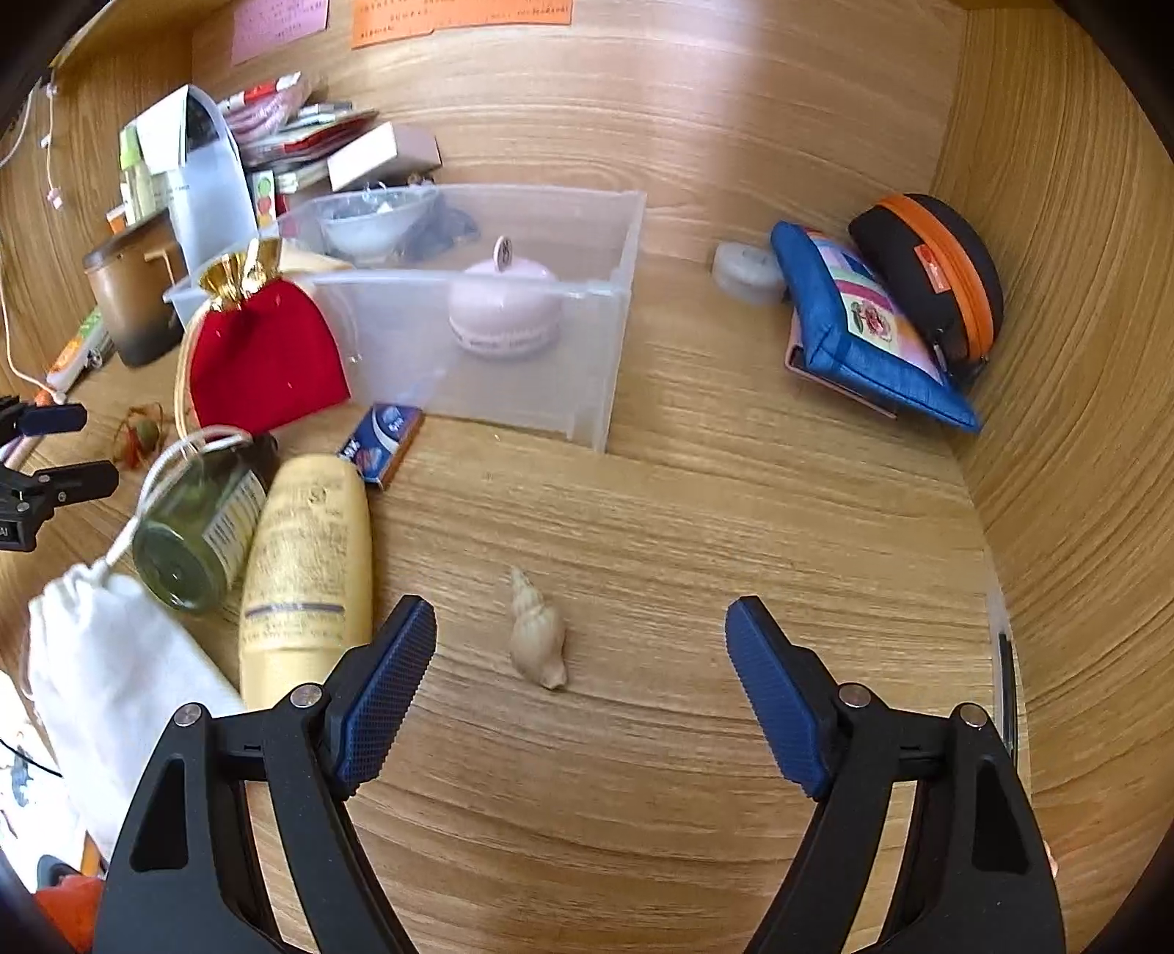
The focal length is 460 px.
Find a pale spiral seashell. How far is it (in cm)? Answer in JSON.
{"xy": [537, 635], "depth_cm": 13.5}
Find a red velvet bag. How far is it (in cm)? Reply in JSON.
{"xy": [265, 352], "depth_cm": 15.4}
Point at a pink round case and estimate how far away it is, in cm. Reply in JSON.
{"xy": [507, 309], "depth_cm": 15.3}
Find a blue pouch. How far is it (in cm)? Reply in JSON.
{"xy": [858, 323], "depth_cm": 19.6}
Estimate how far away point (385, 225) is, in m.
0.278
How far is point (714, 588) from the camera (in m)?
0.159
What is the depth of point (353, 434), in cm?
18.7
